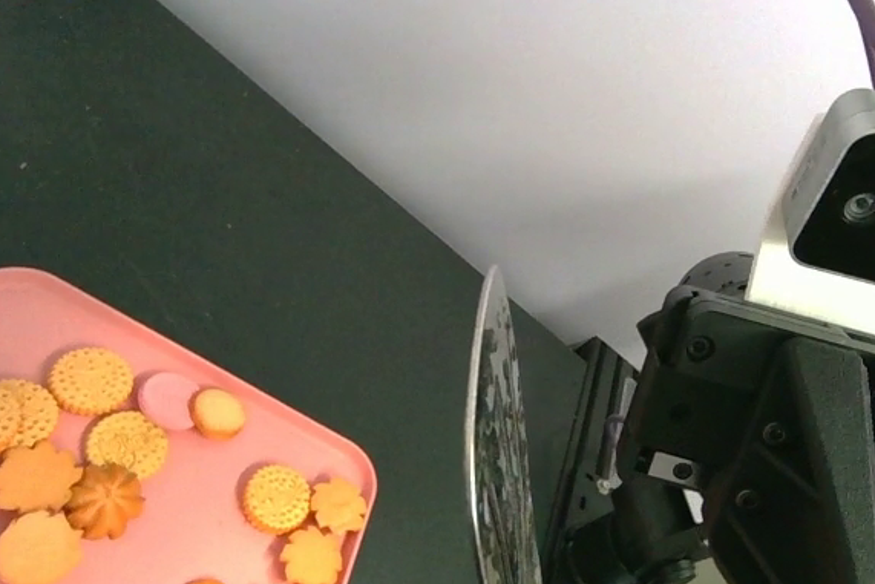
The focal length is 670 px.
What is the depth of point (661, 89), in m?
0.69
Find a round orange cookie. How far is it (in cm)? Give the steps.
Pixel: (276, 491)
Edges: (276, 465), (276, 534)
Span in pixels = 534 - 465 = 69 px
Real span ≈ 4.6 cm
Distance from the camera = focal length · real span / span in pixels = 670 · 4.6 / 69 = 44.7 cm
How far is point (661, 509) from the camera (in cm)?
54.4
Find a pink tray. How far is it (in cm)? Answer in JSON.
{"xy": [19, 314], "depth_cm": 43.0}
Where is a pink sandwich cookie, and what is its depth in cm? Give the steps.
Pixel: (167, 390)
Edges: (162, 427), (171, 373)
Span in pixels = √((171 - 162)² + (427 - 373)²) = 55 px
Real span ≈ 3.8 cm
Distance from the camera = focal length · real span / span in pixels = 670 · 3.8 / 55 = 46.3 cm
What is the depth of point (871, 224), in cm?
16.2
